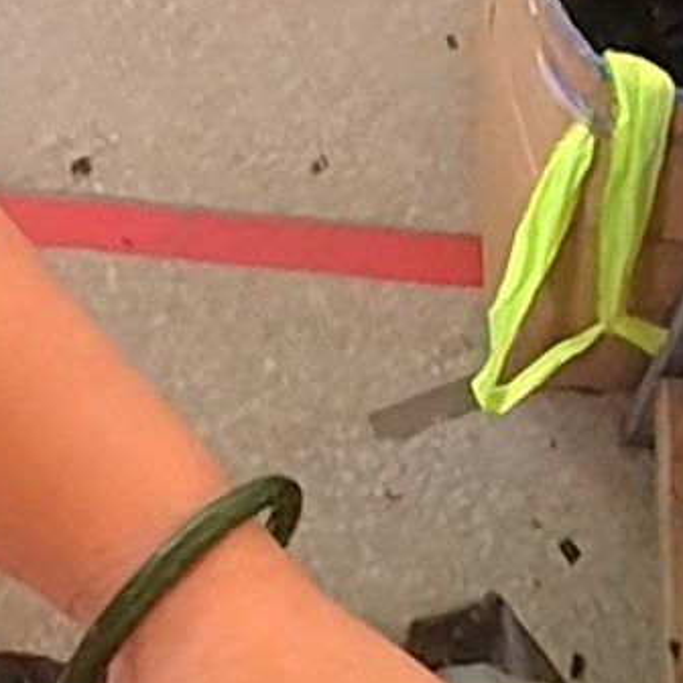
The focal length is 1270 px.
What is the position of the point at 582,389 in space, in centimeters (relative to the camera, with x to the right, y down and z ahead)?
(22.8, 4.4, 120.5)

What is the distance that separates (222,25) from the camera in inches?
54.74

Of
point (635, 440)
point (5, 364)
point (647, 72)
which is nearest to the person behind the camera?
point (5, 364)

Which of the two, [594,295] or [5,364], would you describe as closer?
[5,364]

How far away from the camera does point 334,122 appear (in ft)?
4.38

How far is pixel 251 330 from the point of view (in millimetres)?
1244

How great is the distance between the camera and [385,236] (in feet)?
4.21

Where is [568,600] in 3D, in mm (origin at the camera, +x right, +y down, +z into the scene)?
(201, 225, 1148)

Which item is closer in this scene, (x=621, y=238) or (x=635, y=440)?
(x=621, y=238)

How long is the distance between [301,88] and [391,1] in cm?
15.2

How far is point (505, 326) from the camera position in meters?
0.97

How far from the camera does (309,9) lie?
1.40 m

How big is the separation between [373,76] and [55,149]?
1.116ft

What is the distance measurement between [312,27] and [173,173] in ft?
0.77

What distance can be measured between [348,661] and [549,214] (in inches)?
25.35

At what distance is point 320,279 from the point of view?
1.26 m

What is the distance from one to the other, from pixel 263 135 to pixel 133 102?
14.6 centimetres

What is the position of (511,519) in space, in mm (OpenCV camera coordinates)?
(154, 158, 1167)

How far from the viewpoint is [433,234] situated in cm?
127.0

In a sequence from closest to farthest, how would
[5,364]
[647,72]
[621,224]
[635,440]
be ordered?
[5,364] → [647,72] → [621,224] → [635,440]

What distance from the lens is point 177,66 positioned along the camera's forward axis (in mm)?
1367

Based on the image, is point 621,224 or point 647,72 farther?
point 621,224

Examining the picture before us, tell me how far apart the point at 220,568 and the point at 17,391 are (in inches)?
2.48
